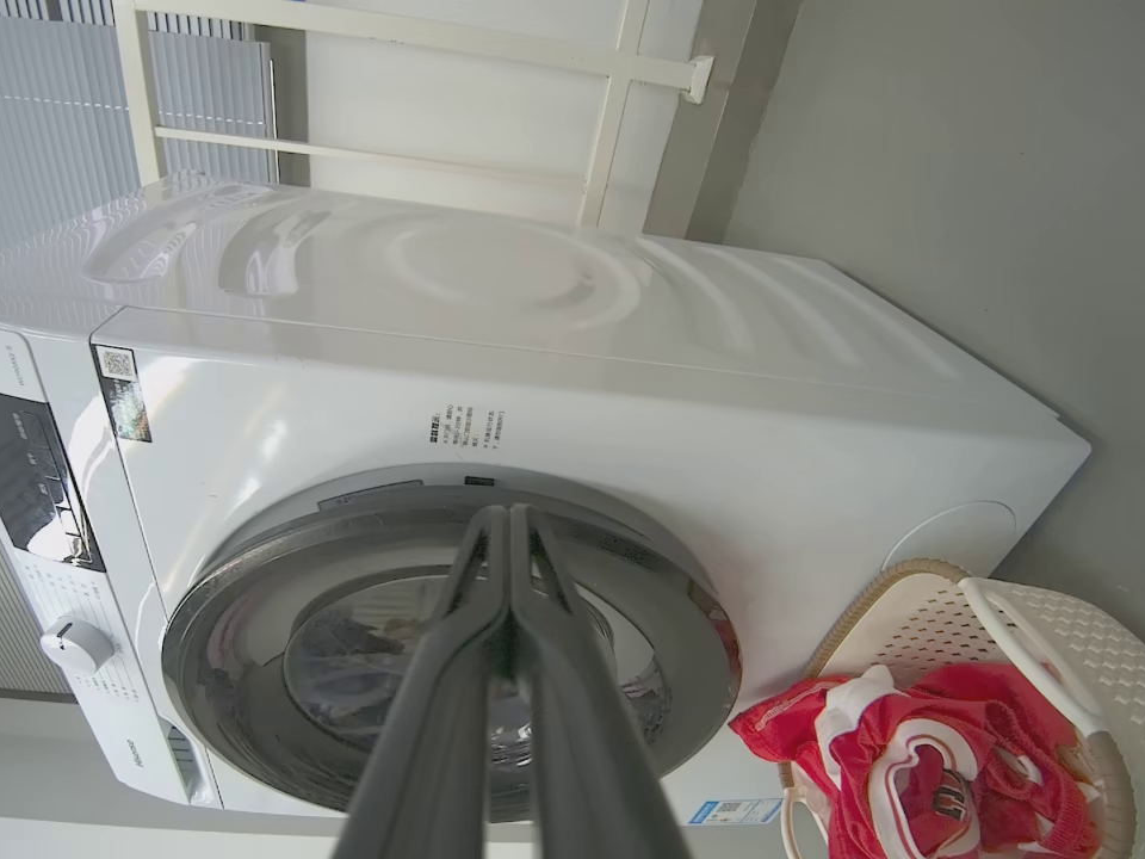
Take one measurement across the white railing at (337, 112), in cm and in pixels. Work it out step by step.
Actual size ~ 95.4 cm
Edge pixels: (129, 112), (621, 112)
Size in pixels = 621 - 129 = 492 px
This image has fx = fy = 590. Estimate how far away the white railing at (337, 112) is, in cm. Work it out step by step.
Distance = focal length * actual size / size in pixels = 590 * 95.4 / 492 = 114.4 cm
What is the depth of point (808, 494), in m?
0.446
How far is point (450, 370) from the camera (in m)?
0.395
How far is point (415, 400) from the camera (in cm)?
39.6
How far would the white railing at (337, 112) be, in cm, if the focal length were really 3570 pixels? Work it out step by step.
Distance = focal length * actual size / size in pixels = 3570 * 95.4 / 492 = 692.2 cm
